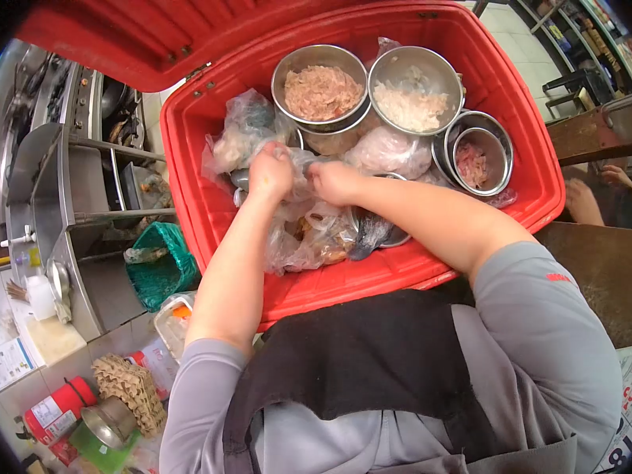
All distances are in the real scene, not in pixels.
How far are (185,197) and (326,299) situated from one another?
0.927 ft

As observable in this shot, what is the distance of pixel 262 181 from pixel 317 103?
0.602 feet

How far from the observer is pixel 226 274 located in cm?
30.6

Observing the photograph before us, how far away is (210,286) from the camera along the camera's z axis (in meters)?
0.302

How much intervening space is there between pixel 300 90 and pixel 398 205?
0.925ft

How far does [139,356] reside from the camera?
0.732 meters

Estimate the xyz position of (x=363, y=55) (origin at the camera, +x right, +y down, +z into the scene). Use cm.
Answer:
(9.3, -36.9, 38.5)

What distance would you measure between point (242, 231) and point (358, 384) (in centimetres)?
24.5

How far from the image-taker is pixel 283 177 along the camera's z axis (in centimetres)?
37.1

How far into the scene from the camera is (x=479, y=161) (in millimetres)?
397

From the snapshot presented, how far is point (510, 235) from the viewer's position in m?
0.196

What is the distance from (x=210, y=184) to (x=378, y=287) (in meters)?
0.342

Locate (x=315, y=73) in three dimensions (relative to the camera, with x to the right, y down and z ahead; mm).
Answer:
(-2, -305, 380)

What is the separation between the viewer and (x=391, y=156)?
1.396ft

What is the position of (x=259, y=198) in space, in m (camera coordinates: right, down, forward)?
(-0.082, -0.056, 0.343)

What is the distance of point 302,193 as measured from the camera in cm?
45.7

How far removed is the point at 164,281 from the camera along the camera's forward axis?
1070mm
